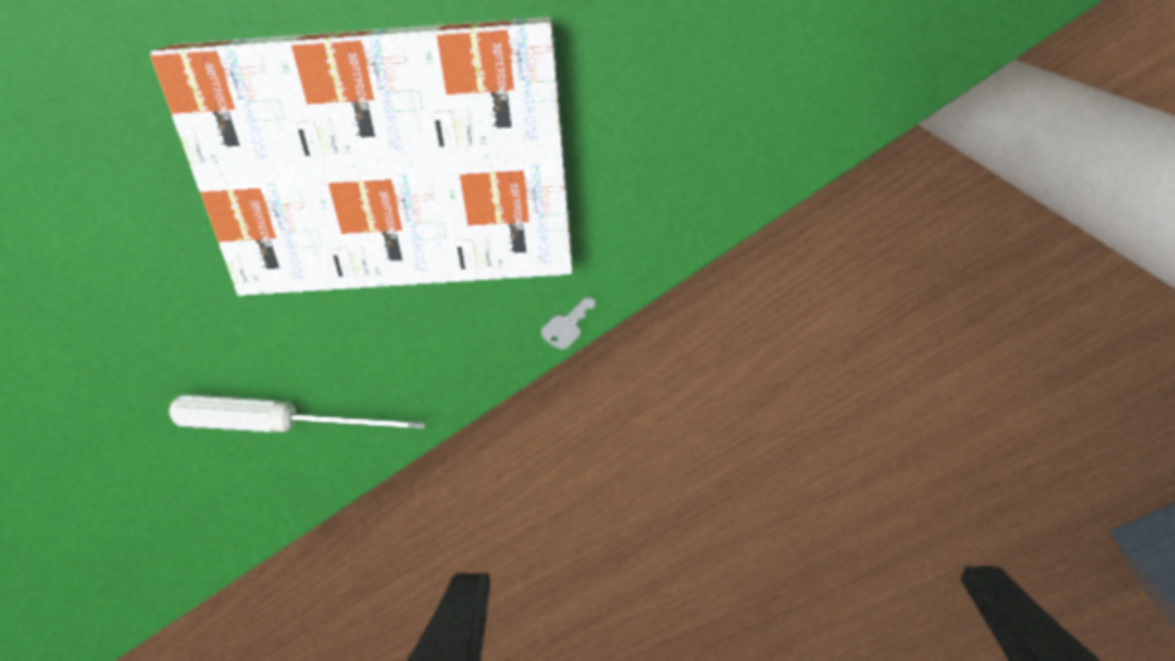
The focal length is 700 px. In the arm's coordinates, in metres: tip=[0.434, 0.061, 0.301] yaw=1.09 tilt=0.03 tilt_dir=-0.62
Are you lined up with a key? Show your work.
Key: at (566, 324)
Spot straight below the gripper: (636, 175)
Gap right in the image ≈ -0.037 m
Gap up in the image ≈ -0.086 m
Image right, in the arm's axes = (cos(yaw), sin(yaw)) = (cos(1.09), sin(1.09)) = (0.462, 0.887)
Image up, in the arm's axes = (-sin(yaw), cos(yaw)) = (-0.887, 0.462)
Move = gap right × image right + gap up × image up = -0.037 × (0.462, 0.887) + (-0.086) × (-0.887, 0.462) = (0.059, -0.073) m
Target = tip + move = (0.434, 0.061) + (0.059, -0.073) = (0.493, -0.012) m
Distance to move = √(0.059² + (-0.073)²) = 0.094 m
Lined up (within 0.02 m)? 0.094 ≥ 0.02, so no
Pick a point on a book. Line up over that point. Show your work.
Book: at (377, 153)
Spot straight below the gripper: (636, 175)
Gap right in the image ≈ -0.123 m
Gap up in the image ≈ 0.018 m
Image right, in the arm's axes = (cos(yaw), sin(yaw)) = (cos(1.09), sin(1.09)) = (0.462, 0.887)
Image up, in the arm's axes = (-sin(yaw), cos(yaw)) = (-0.887, 0.462)
Move = gap right × image right + gap up × image up = -0.123 × (0.462, 0.887) + 0.018 × (-0.887, 0.462) = (-0.073, -0.101) m
Target = tip + move = (0.434, 0.061) + (-0.073, -0.101) = (0.361, -0.040) m
Distance to move = √((-0.073)² + (-0.101)²) = 0.125 m
Lined up to begin with (within 0.02 m)? 0.125 ≥ 0.02, so no
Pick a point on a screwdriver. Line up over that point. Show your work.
Screwdriver: at (252, 414)
Spot straight below the gripper: (636, 175)
Gap right in the image ≈ -0.221 m
Gap up in the image ≈ -0.137 m
Image right, in the arm's axes = (cos(yaw), sin(yaw)) = (cos(1.09), sin(1.09)) = (0.462, 0.887)
Image up, in the arm's axes = (-sin(yaw), cos(yaw)) = (-0.887, 0.462)
Move = gap right × image right + gap up × image up = -0.221 × (0.462, 0.887) + (-0.137) × (-0.887, 0.462) = (0.019, -0.259) m
Target = tip + move = (0.434, 0.061) + (0.019, -0.259) = (0.453, -0.198) m
Distance to move = √(0.019² + (-0.259)²) = 0.260 m
Lined up to begin with (within 0.02 m)? 0.260 ≥ 0.02, so no
